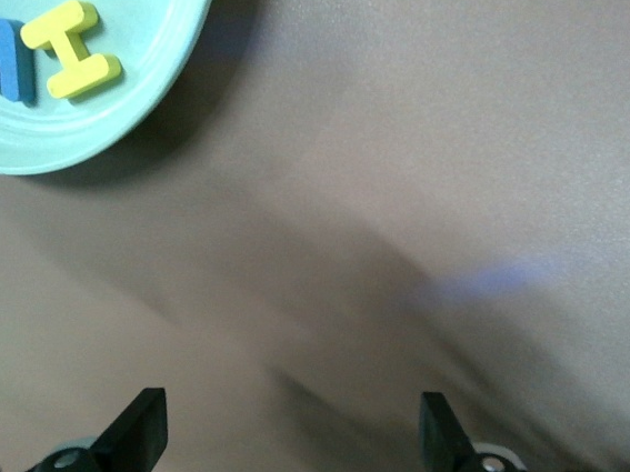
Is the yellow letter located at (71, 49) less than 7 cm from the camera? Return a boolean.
false
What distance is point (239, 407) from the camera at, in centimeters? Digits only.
21.7
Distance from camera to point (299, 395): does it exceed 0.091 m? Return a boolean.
true
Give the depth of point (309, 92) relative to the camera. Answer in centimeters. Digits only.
16.9
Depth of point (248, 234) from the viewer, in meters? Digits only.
0.191
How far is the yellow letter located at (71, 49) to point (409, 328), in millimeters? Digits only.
178
